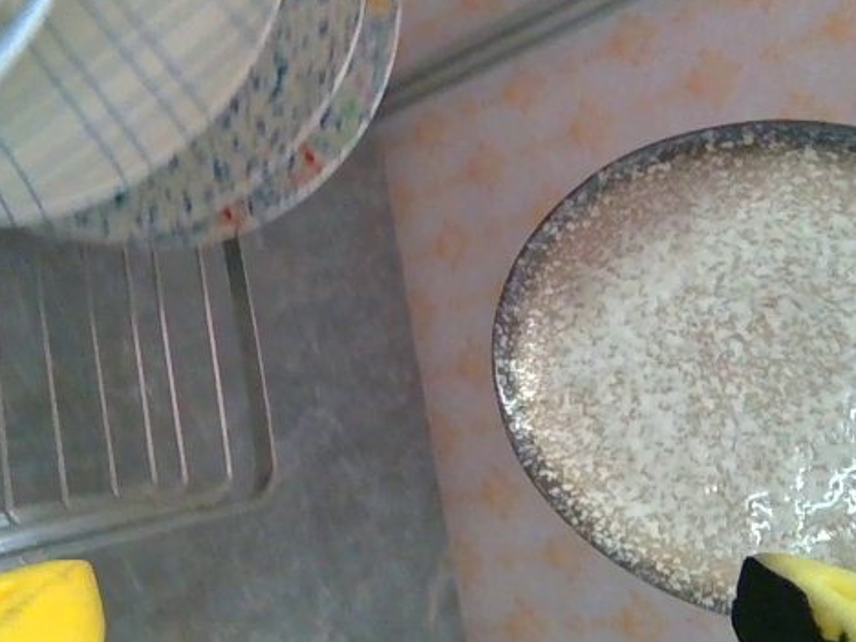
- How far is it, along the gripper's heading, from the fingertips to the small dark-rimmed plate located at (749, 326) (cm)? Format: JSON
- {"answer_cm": 27.7}
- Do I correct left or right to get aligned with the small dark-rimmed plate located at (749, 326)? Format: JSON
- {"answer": "right"}
